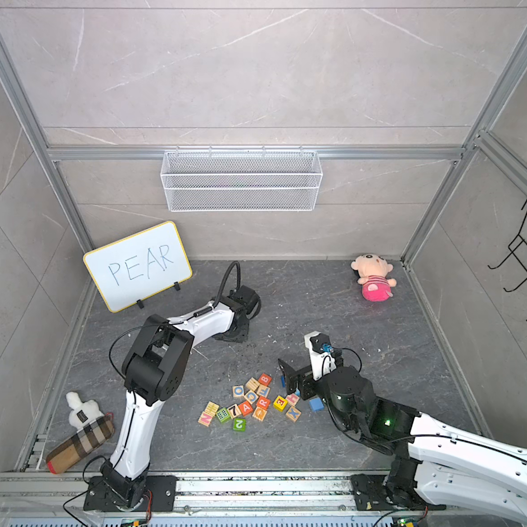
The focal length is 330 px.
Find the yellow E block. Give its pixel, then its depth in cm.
(280, 403), 87.3 cm
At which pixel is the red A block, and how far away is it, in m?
(246, 408), 0.865 m
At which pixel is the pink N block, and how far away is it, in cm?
(205, 418), 85.4 cm
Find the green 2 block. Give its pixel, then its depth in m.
(239, 425), 0.839 m
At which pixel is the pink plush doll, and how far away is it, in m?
(373, 270), 1.113 m
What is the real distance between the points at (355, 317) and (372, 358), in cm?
14.8
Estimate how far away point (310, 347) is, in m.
0.657
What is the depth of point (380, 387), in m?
0.924
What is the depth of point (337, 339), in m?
1.019
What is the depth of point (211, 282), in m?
1.161
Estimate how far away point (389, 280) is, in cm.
110.5
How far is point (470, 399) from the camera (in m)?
0.951
